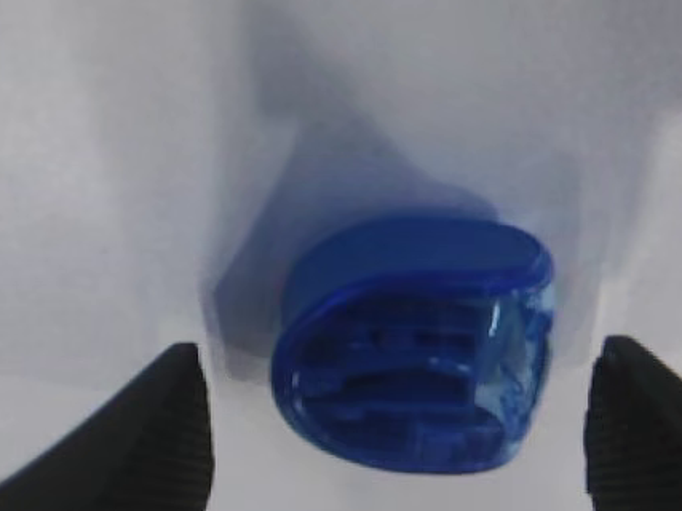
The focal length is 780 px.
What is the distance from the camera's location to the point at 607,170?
11.0cm

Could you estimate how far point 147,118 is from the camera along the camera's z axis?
0.355 ft

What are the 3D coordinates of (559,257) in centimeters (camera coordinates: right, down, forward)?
(3.4, 0.0, 11.8)

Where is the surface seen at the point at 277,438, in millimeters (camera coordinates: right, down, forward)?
(-11, 31, 140)

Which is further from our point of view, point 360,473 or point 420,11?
point 360,473

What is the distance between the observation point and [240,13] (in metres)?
0.100

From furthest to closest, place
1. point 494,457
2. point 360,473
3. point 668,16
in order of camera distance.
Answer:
point 360,473 → point 494,457 → point 668,16

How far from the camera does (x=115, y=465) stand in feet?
0.287

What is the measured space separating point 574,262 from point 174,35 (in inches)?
2.62

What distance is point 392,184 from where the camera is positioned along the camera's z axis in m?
0.113

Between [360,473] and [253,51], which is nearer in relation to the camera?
[253,51]

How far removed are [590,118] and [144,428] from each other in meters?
0.070

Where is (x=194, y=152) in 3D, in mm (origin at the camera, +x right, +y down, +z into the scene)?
(-20, -14, 111)

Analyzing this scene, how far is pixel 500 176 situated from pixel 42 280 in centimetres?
7.0

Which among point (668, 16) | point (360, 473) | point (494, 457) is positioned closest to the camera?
point (668, 16)

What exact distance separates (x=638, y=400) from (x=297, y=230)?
5.2 centimetres

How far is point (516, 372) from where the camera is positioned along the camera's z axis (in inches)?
4.43

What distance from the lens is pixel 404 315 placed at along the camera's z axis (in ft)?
0.344

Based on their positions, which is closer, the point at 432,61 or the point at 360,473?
the point at 432,61

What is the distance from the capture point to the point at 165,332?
0.128 metres

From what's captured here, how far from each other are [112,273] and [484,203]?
0.057m

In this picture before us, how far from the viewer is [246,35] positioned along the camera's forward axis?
0.102 meters

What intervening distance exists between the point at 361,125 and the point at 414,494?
0.073 m
